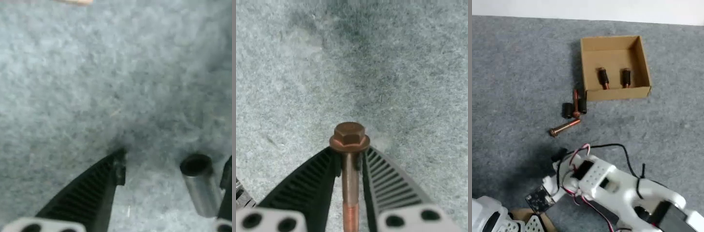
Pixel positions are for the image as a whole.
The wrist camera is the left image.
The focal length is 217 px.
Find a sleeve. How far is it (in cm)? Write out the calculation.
Position in the image: (199, 185)
Opposite edges: (188, 191), (215, 180)
Size in the image = √((215 - 188)² + (191 - 180)²) = 29 px
True size ≈ 1.6 cm
Distance from the camera = focal length × true size / size in the image = 217 × 1.6 / 29 = 12.0 cm
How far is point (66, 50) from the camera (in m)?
0.092
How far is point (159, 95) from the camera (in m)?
0.108
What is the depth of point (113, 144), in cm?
11.1
